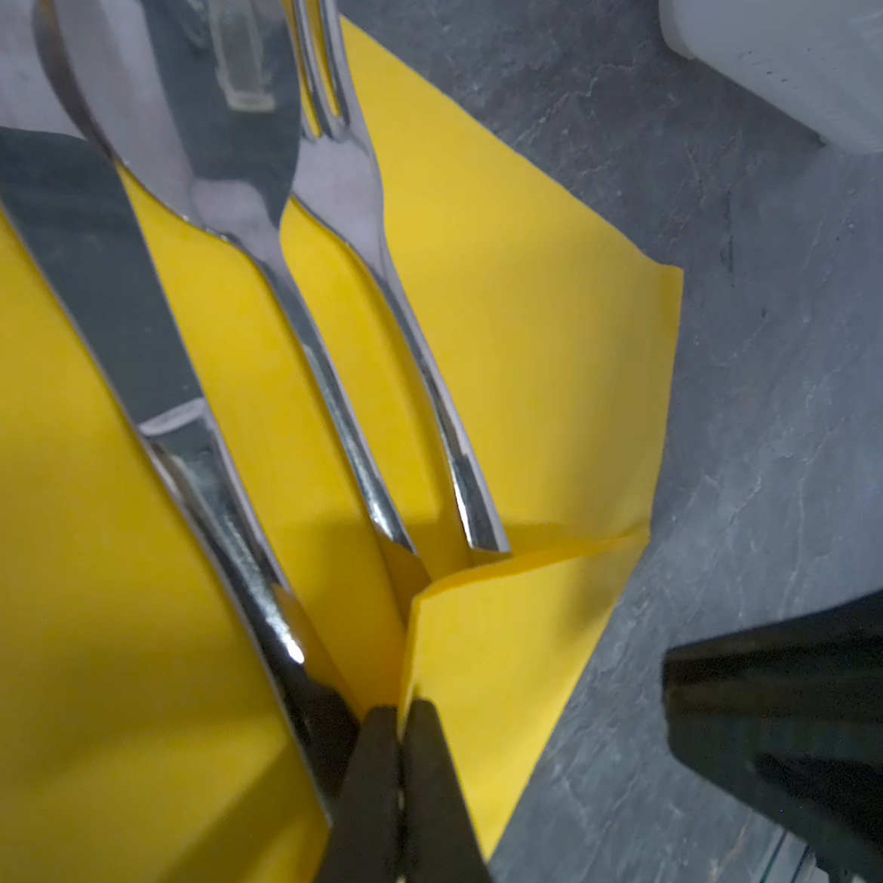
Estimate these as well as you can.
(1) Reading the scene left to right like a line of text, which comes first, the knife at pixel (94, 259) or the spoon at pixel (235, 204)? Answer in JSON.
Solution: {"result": "the knife"}
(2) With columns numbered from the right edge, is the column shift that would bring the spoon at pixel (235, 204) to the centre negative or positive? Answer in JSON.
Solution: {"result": "negative"}
